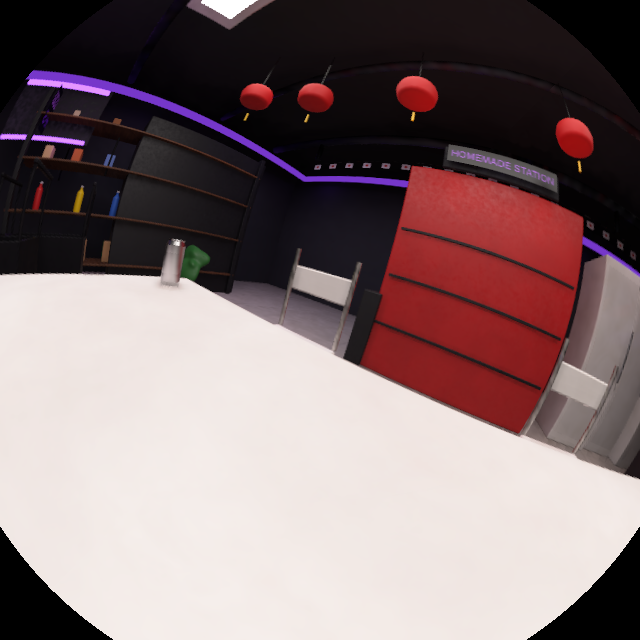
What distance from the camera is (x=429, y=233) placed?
6.370ft

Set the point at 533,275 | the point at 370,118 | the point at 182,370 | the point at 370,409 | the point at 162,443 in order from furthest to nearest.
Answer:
the point at 370,118, the point at 533,275, the point at 370,409, the point at 182,370, the point at 162,443

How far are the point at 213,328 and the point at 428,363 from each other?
212.1 cm

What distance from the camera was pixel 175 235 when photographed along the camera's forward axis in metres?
2.878

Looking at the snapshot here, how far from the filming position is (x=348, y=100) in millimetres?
2482

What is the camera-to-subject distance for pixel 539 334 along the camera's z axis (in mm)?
1412

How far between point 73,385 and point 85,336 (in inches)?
4.39

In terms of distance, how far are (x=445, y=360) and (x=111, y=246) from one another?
4.265 metres

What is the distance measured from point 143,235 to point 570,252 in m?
5.083

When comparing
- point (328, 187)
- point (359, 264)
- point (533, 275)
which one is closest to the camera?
point (359, 264)

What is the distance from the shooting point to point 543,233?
1306 millimetres

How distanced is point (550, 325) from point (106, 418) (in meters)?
2.588

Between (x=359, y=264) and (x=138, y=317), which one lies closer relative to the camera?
(x=138, y=317)

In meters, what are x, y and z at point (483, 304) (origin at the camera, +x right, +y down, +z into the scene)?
(1.482, -0.140, 1.712)

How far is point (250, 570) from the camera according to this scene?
6.0 cm

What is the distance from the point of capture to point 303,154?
4.961 m

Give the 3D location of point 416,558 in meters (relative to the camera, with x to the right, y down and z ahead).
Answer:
(0.059, 0.147, 0.076)

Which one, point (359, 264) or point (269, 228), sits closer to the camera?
point (359, 264)

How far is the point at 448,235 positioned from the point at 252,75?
3831 millimetres

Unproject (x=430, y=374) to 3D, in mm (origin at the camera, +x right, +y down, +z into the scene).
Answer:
(1081, 533, 2024)

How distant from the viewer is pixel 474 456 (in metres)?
0.185

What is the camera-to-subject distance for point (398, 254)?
84.59 inches

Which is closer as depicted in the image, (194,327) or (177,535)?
(177,535)
